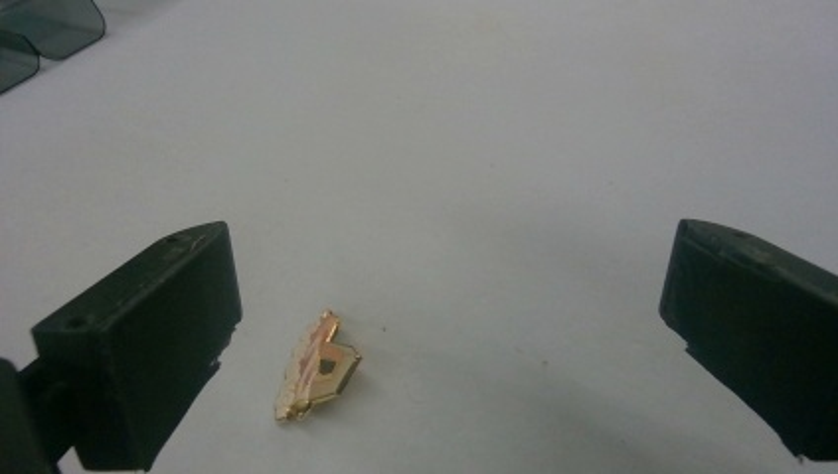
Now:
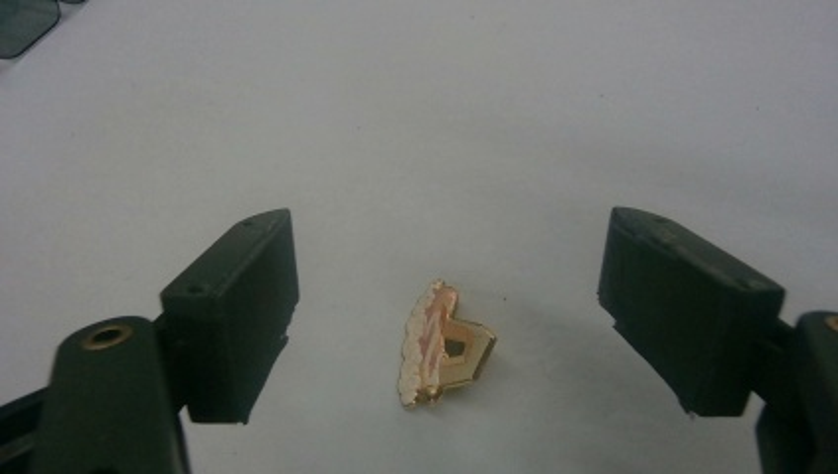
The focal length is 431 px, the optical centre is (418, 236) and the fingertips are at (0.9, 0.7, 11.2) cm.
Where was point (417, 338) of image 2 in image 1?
[299, 360]
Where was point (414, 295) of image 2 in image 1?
[306, 322]
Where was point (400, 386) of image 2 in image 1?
[276, 402]
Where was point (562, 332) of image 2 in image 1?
[428, 359]
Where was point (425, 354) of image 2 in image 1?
[303, 373]
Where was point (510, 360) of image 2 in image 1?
[378, 381]
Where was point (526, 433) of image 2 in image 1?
[382, 448]
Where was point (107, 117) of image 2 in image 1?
[59, 157]
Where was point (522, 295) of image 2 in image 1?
[399, 326]
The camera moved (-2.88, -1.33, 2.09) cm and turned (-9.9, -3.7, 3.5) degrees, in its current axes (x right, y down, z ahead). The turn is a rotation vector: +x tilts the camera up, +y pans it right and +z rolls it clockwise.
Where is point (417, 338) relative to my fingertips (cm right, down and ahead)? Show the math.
Same point in image 1: (299, 360)
Lens distortion: small
Corrected for the turn = (299, 360) rotated by (9.9, 3.7, -3.5) degrees = (337, 287)
Shift in x = 337 - 417 = -80 px
Pixels from centre = 337 - 418 = -81 px
Depth = (focal length × move right - pixels from centre × move ahead) / shift = (431 × (-2.88) - (-81) × 2.09) / (-80) = (-1241.28 - (-169.29)) / (-80) = -1071.99 / (-80) = 13.4 cm
Right of the camera = (x - centre x) × depth / focal length = (417 - 418) × 13.4 / 431 = 0.0 cm
Down from the camera = (y - centre y) × depth / focal length = (338 - 236) × 13.4 / 431 = 3.2 cm
Offset = (right, down, depth) - fingertips = (0.0, 3.2, 13.4) - (0.9, 0.7, 11.2) = (-0.9, 2.5, 2.2) cm
Is that point where the fingertips would close? no
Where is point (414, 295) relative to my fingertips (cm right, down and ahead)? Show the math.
Same point in image 1: (306, 322)
Lens distortion: small
Corrected for the turn = (306, 322) rotated by (9.9, 3.7, -3.5) degrees = (340, 251)
Shift in x = 340 - 414 = -74 px
Pixels from centre = 340 - 418 = -78 px
Depth = (focal length × move right - pixels from centre × move ahead) / shift = (431 × (-2.88) - (-78) × 2.09) / (-74) = (-1241.28 - (-163.02)) / (-74) = -1078.26 / (-74) = 14.6 cm
Right of the camera = (x - centre x) × depth / focal length = (414 - 418) × 14.6 / 431 = -0.1 cm
Down from the camera = (y - centre y) × depth / focal length = (295 - 236) × 14.6 / 431 = 2.0 cm
Offset = (right, down, depth) - fingertips = (-0.1, 2.0, 14.6) - (0.9, 0.7, 11.2) = (-1.0, 1.3, 3.4) cm
Is that point where the fingertips would close? no
